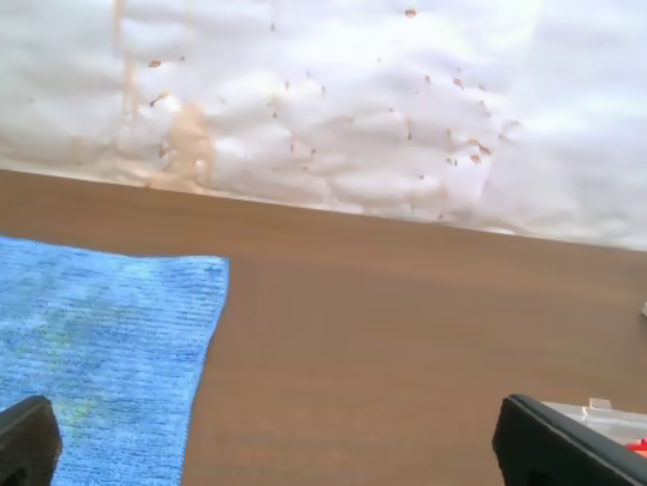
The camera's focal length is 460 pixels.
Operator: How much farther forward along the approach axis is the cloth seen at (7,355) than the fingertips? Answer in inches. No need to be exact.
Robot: 7 in
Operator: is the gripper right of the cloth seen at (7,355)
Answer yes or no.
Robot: yes
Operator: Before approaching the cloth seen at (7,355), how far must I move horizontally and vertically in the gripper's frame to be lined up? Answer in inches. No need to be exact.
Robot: 8 in left / 5 in down
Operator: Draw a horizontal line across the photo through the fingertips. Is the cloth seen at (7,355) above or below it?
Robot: above
